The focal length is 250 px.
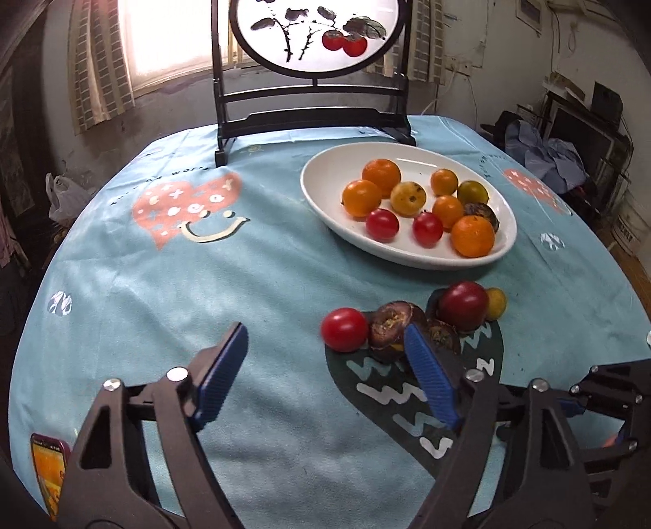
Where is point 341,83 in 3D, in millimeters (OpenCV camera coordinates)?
(70, -736, 866)

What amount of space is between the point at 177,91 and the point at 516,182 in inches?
46.47

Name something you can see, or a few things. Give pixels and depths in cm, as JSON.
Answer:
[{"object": "worktop", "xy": [265, 265], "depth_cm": 21.3}, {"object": "tomato", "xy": [344, 328], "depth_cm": 15.0}, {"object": "plate", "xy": [326, 195], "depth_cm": 27.3}]

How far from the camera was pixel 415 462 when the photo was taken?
0.345ft

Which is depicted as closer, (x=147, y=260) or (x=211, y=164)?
(x=147, y=260)

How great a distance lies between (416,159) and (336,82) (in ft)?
2.579

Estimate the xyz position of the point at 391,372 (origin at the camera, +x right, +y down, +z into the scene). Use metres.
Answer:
(0.044, 0.076, 0.151)

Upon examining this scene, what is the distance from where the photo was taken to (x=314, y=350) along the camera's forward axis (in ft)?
0.531

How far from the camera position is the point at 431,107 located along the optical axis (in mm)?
948

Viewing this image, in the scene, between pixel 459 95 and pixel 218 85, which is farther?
pixel 459 95

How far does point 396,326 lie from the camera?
143 mm

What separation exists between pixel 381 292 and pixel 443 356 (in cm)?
11.1

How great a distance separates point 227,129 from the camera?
383mm

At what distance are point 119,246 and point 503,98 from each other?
167.5 centimetres

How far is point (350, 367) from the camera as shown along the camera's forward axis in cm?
15.5

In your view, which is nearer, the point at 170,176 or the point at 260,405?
the point at 260,405

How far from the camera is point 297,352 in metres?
0.160

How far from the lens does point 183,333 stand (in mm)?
160
